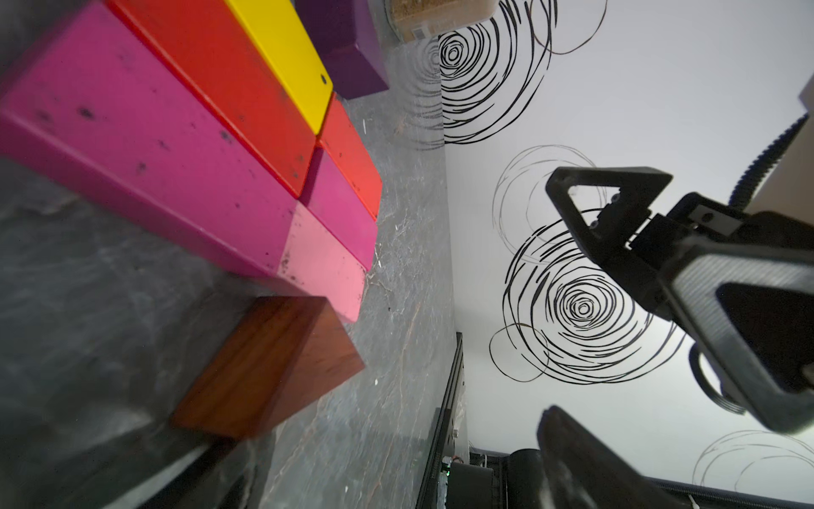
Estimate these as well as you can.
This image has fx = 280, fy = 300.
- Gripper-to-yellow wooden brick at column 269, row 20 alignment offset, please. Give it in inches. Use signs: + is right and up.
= [-1.7, +4.4]
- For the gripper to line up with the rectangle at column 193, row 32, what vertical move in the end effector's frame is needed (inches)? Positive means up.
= +4.0
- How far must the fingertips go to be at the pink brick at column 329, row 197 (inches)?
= 3.4
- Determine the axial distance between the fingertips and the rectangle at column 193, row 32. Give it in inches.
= 0.9
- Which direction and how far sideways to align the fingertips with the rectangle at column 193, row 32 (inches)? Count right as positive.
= -2.0
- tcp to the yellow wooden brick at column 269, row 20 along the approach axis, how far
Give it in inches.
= 2.1
